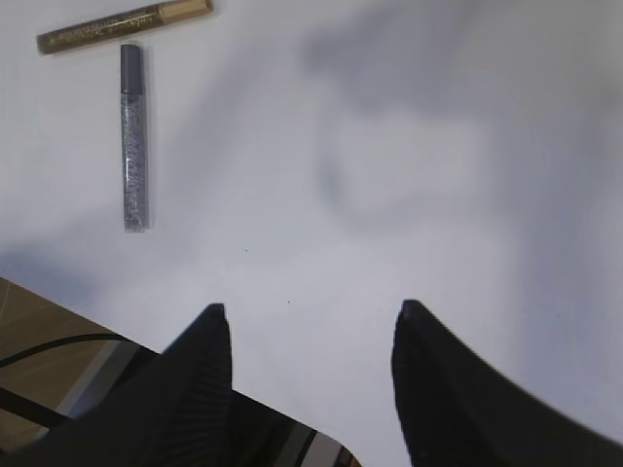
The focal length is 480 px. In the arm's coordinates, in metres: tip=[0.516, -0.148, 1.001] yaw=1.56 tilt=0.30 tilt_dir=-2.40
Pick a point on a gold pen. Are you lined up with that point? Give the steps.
Gold pen: at (125, 25)
Going straight down, the gripper lands at: (366, 189)
Offset right in the image ≈ -0.167 m
Offset up in the image ≈ 0.107 m
Image right, in the arm's axes = (cos(yaw), sin(yaw)) = (cos(1.56), sin(1.56)) = (0.011, 1.000)
Image up, in the arm's axes = (-sin(yaw), cos(yaw)) = (-1.000, 0.011)
Move = offset right · image right + offset up · image up = -0.167 · (0.011, 1.000) + 0.107 · (-1.000, 0.011) = (-0.109, -0.166) m
Goal = tip + move = (0.516, -0.148) + (-0.109, -0.166) = (0.407, -0.314) m
Distance to move = √((-0.109)² + (-0.166)²) = 0.199 m
Lined up (within 0.02 m)? 0.199 ≥ 0.02, so no
